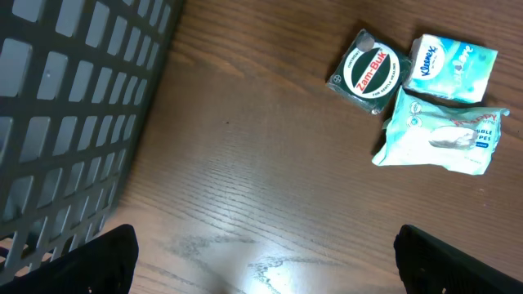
position of the Kleenex pack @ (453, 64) wrt camera, x right, y down, z forward, units millimetres? [185, -82, 257]
